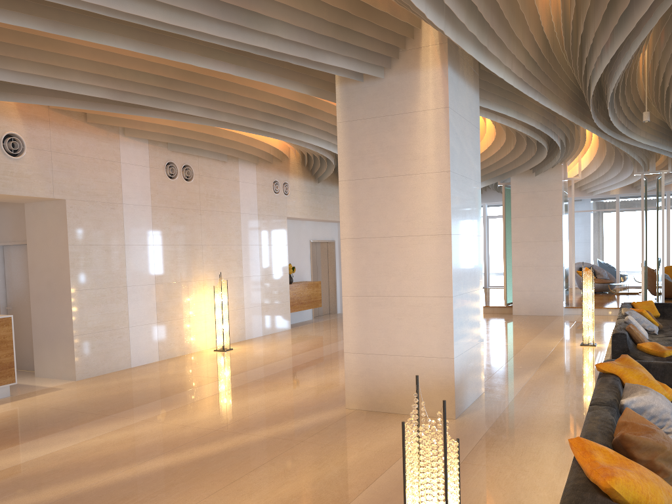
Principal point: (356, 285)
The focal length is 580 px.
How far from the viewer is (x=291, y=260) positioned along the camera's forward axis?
14.5 metres

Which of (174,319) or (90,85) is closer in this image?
(90,85)

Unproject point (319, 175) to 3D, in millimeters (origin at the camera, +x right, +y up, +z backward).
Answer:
(-889, 2653, -14029)

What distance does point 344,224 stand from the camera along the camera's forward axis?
632 cm

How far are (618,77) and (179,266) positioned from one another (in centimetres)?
742

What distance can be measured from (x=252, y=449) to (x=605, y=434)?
299 centimetres

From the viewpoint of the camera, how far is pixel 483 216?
22.7 m

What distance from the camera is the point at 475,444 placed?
513cm

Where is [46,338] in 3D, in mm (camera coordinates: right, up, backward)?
(-4579, -779, -8599)

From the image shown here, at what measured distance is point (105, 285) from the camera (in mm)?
8839

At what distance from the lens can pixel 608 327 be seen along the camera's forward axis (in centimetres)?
1219

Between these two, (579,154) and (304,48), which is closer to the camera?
(304,48)

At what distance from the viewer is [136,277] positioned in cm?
939

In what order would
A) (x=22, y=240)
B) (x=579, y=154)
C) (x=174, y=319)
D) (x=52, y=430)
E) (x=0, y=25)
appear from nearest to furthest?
(x=0, y=25)
(x=52, y=430)
(x=22, y=240)
(x=174, y=319)
(x=579, y=154)

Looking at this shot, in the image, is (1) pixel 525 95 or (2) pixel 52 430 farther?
(1) pixel 525 95

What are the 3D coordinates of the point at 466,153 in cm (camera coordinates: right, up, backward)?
(120, 144, -633)

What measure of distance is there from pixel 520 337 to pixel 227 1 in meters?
8.53

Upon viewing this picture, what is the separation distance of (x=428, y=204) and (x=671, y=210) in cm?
1753

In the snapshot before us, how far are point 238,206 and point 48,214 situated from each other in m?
4.00

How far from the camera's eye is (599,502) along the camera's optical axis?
2.55m

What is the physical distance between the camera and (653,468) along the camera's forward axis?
3203 millimetres

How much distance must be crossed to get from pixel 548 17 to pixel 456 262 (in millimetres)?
2861

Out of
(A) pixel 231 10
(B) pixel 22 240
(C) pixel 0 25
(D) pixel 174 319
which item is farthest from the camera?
(D) pixel 174 319
